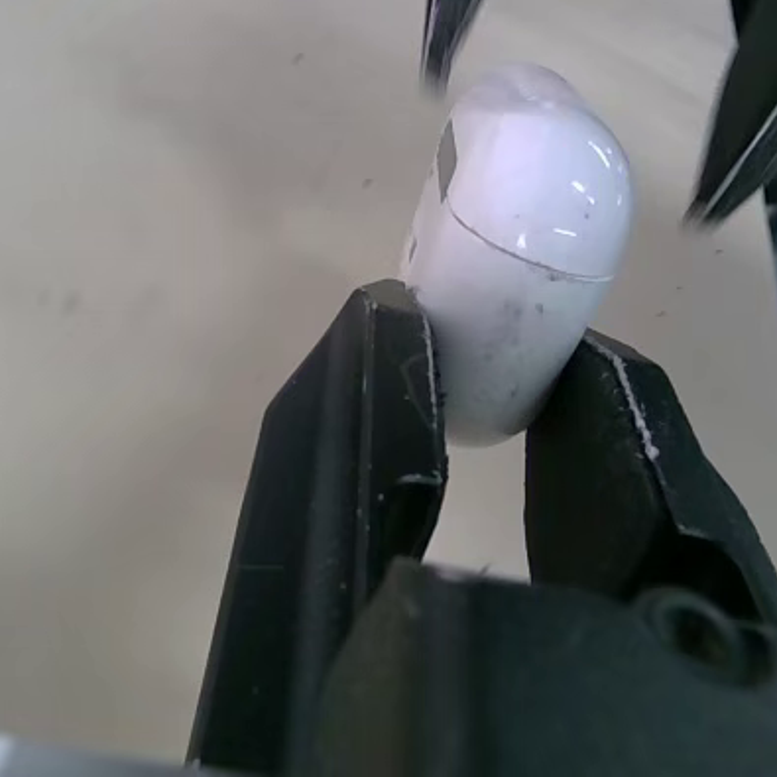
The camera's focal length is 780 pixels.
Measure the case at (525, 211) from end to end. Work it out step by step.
Real size: about 4.1 cm
Endpoints: (451, 441), (567, 86)
Size in pixels = sqrt((567 - 451)^2 + (441 - 86)^2) = 373 px
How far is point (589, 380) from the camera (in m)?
0.08
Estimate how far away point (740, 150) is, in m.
0.11
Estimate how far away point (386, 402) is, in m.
0.07
